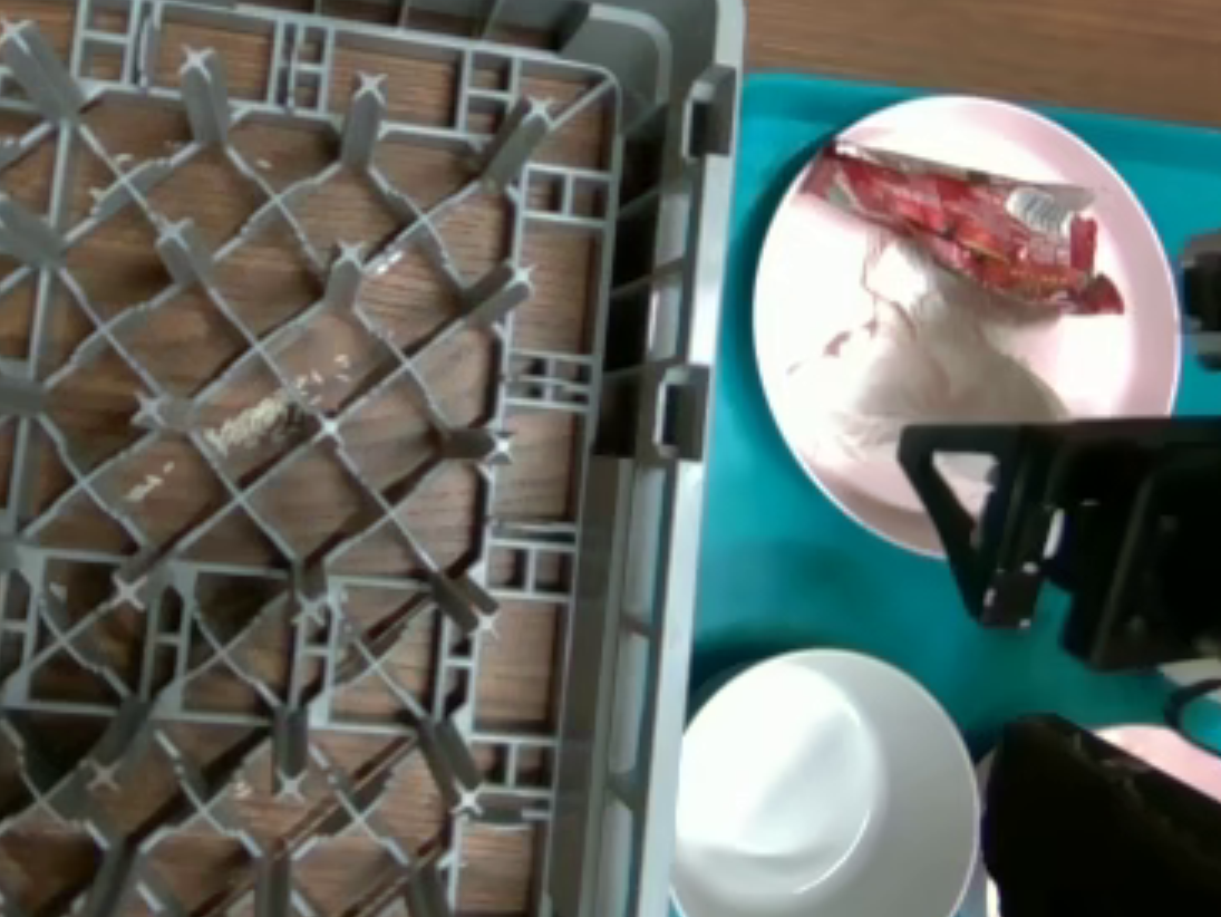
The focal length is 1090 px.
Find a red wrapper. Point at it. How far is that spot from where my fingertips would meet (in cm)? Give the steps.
Where the fingertips would meet: pixel (461, 755), depth ~ 9.5 cm
Red wrapper: pixel (998, 229), depth ~ 43.2 cm
Forward = object depth - fingertip depth = 43.2 - 9.5 = 33.7 cm
Right of the fingertips ~ 21.1 cm
Down from the fingertips ~ -9.0 cm
Straight-line distance = sqrt(forward**2 + right**2 + down**2) = sqrt(33.7**2 + 21.1**2 + (-9.0)**2) = 40.8 cm
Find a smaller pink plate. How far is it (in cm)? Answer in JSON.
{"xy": [1105, 356], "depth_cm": 45.3}
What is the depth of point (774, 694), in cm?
42.3
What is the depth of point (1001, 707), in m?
0.44
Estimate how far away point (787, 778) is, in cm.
42.4
